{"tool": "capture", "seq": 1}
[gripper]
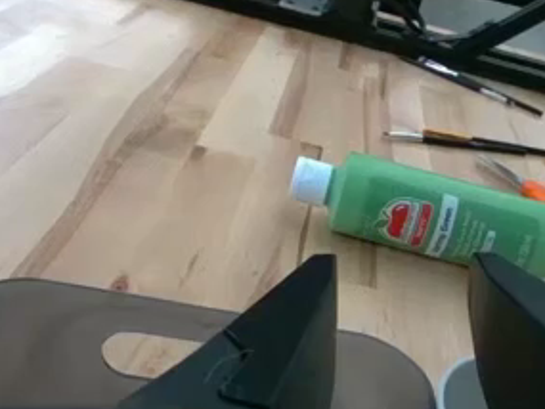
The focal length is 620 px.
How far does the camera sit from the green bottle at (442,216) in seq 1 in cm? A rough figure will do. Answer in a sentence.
The range from the camera to the green bottle at (442,216) in seq 1 is 35 centimeters.
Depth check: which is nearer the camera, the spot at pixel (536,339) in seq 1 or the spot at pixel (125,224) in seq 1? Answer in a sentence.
In the depth comparison of the spot at pixel (536,339) in seq 1 and the spot at pixel (125,224) in seq 1, the closer one is the spot at pixel (536,339) in seq 1.
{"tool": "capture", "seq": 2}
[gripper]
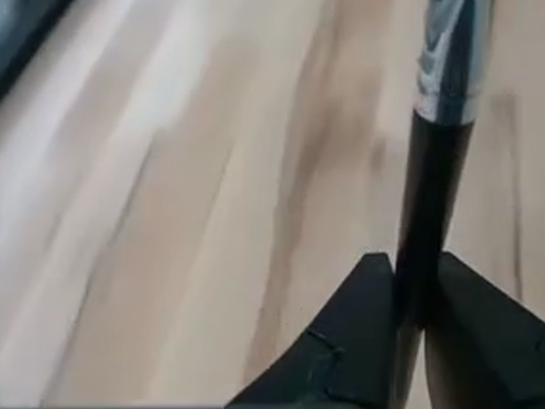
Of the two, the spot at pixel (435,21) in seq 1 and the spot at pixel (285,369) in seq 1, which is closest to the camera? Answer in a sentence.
From the camera's viewpoint, the closer of the spot at pixel (435,21) in seq 1 and the spot at pixel (285,369) in seq 1 is the spot at pixel (285,369) in seq 1.
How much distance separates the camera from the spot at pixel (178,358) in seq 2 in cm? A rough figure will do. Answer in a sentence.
Along the camera's viewing axis, the spot at pixel (178,358) in seq 2 is 32 centimeters out.
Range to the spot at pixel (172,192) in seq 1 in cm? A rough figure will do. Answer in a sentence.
From the lens, the spot at pixel (172,192) in seq 1 is about 39 centimeters away.
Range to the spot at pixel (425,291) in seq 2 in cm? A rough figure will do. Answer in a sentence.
The camera is separated from the spot at pixel (425,291) in seq 2 by 9 centimeters.
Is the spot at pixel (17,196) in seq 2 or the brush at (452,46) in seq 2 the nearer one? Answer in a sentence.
In the depth comparison of the spot at pixel (17,196) in seq 2 and the brush at (452,46) in seq 2, the closer one is the brush at (452,46) in seq 2.
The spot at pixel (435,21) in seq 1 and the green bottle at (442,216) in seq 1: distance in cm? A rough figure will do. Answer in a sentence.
Taking depth into account, the spot at pixel (435,21) in seq 1 and the green bottle at (442,216) in seq 1 are 57 centimeters apart.
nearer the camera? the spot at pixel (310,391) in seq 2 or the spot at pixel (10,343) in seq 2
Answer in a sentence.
Out of the spot at pixel (310,391) in seq 2 and the spot at pixel (10,343) in seq 2, closest to the camera is the spot at pixel (310,391) in seq 2.
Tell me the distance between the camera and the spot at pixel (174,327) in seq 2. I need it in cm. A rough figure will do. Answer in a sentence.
As far as I can tell, the spot at pixel (174,327) in seq 2 is 33 centimeters from the camera.
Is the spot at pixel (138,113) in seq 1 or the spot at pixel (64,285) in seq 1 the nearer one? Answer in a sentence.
Looking at the spot at pixel (138,113) in seq 1 and the spot at pixel (64,285) in seq 1, what sits nearer the lens is the spot at pixel (64,285) in seq 1.
